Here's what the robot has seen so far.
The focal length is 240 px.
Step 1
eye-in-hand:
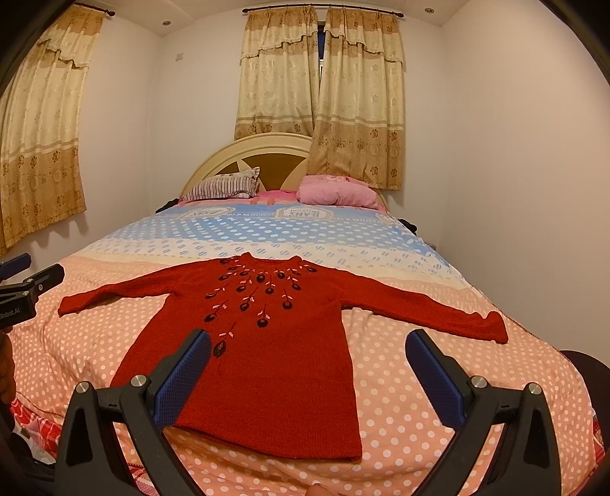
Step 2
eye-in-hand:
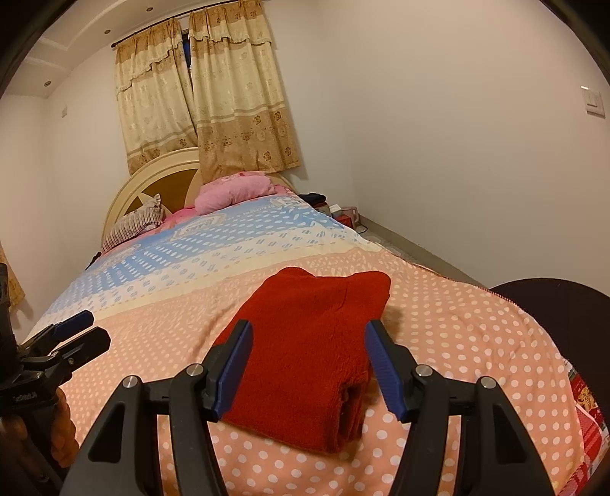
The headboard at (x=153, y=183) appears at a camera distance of 166 centimetres.
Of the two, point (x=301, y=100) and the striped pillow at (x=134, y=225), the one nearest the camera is the striped pillow at (x=134, y=225).
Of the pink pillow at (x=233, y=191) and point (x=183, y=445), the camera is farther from the pink pillow at (x=233, y=191).
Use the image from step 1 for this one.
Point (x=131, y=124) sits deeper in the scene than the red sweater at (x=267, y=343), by 119 centimetres.
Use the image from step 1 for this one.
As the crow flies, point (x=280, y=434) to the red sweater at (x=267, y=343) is 15 centimetres.
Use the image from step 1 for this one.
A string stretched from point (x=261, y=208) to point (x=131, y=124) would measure 183 centimetres.
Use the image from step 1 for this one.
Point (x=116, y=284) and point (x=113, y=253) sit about 35 centimetres from each other.
